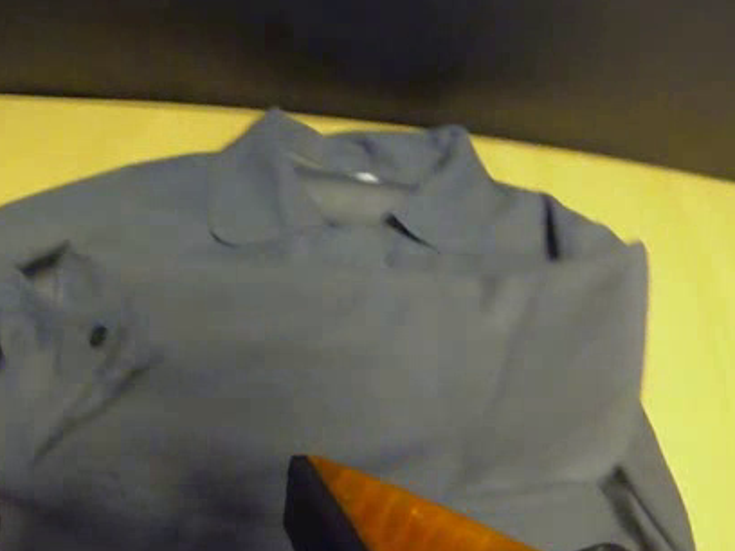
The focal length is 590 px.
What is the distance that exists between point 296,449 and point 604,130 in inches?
16.58

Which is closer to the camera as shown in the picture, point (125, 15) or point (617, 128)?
point (125, 15)

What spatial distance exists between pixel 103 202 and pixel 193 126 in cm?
13.9

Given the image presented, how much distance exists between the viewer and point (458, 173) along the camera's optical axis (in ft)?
1.53

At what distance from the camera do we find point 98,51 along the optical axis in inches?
17.26

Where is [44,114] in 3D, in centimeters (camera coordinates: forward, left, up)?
(49.4, 31.8, 18.8)

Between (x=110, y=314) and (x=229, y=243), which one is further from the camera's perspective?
(x=229, y=243)

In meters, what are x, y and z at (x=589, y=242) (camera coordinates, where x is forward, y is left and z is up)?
(0.415, -0.172, 0.023)

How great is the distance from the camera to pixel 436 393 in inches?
12.77

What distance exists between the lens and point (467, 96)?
0.48 metres

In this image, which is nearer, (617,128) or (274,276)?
(274,276)

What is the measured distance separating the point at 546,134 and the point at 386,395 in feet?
1.10

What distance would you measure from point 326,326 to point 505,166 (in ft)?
0.84

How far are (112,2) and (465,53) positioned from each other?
0.949ft

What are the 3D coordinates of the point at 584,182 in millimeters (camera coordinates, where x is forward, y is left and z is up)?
(502, -206, 86)

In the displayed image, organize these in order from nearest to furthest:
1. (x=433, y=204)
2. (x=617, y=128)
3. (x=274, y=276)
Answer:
(x=274, y=276), (x=433, y=204), (x=617, y=128)

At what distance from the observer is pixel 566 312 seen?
14.65 inches

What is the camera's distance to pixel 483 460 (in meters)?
0.28

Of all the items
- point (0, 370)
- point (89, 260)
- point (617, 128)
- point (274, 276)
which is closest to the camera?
point (0, 370)

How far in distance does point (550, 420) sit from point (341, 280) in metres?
0.17

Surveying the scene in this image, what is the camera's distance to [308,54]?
0.45 meters

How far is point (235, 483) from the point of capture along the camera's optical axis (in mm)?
264

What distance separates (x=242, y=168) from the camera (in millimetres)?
444
